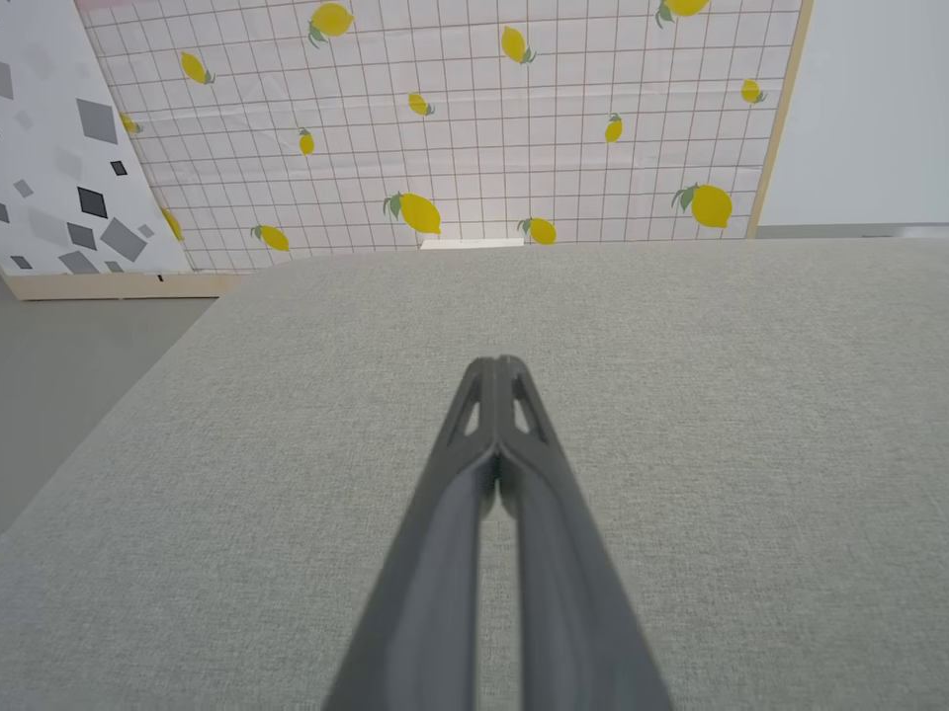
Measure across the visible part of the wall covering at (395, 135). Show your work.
Physical size ~ 122.7 cm
Edge pixels: (131, 135), (769, 135)
Size in pixels = 769 - 131 = 638 px
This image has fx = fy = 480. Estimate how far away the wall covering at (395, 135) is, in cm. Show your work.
Distance = focal length * physical size / size in pixels = 480 * 122.7 / 638 = 92.3 cm
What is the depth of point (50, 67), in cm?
86.5
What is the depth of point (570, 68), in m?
0.82
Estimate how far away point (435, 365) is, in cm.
34.2
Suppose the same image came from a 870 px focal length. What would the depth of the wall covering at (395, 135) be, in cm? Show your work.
Distance = focal length * physical size / size in pixels = 870 * 122.7 / 638 = 167.3 cm
